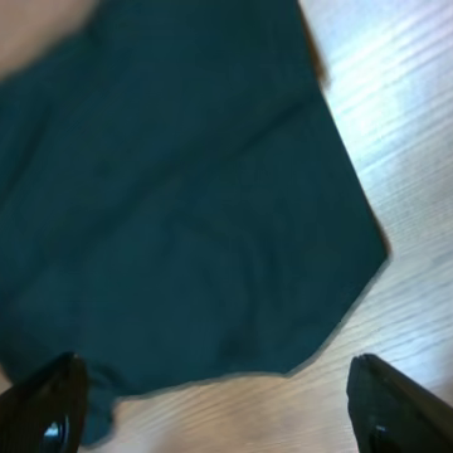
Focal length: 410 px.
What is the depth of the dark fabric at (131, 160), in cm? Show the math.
Real size ≈ 38.6 cm
Endpoints: (84, 29), (209, 376)
Size in pixels = √((209 − 84)² + (376 − 29)²) = 369 px
Depth = focal length × real size ÷ size in pixels = 410 × 38.6 ÷ 369 = 42.9 cm
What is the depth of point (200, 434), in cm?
48.2
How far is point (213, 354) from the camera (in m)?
0.440
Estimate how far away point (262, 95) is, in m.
0.340
